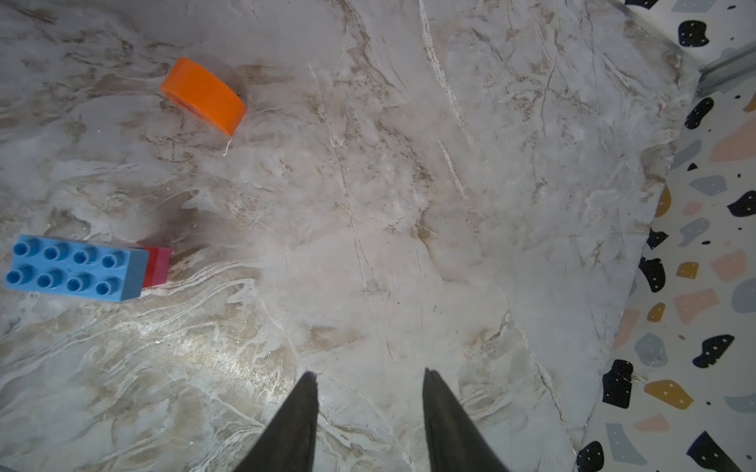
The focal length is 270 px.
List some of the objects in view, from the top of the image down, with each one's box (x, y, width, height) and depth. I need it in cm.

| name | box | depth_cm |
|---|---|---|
| orange plastic block | [160, 57, 86, 80] | 22.4 |
| red toy brick | [143, 247, 29, 41] | 22.9 |

